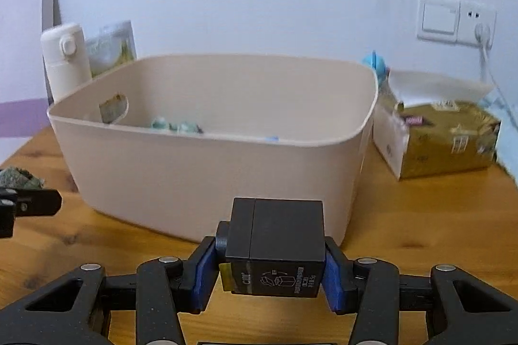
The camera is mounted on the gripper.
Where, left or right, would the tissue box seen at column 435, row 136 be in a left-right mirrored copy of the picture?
Left
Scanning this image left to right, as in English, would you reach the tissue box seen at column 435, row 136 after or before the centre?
After
